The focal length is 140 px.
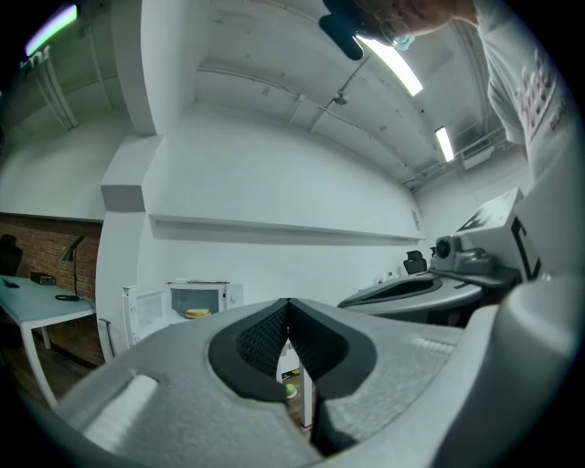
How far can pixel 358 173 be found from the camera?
2116 millimetres

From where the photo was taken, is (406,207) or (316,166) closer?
(316,166)

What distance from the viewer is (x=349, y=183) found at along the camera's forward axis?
6.179 ft

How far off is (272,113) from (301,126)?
0.475m

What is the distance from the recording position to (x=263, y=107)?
1.503 metres

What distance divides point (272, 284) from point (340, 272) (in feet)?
2.698

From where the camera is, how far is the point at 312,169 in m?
1.614

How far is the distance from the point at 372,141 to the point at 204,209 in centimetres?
286.6

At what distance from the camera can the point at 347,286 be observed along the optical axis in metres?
1.530

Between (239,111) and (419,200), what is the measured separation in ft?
16.946

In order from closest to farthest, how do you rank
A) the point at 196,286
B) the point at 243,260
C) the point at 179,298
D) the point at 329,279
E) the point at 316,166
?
the point at 196,286
the point at 179,298
the point at 243,260
the point at 329,279
the point at 316,166

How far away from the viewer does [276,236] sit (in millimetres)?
1331

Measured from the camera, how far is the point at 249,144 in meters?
1.315

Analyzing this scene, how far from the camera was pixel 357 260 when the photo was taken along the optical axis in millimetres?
1717

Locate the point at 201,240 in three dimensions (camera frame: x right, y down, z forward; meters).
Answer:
(-0.751, 0.074, 1.032)

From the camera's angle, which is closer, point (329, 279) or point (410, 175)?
point (329, 279)

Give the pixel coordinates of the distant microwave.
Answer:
(197,306)

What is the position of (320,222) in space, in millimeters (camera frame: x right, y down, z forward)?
(299, -99, 1412)
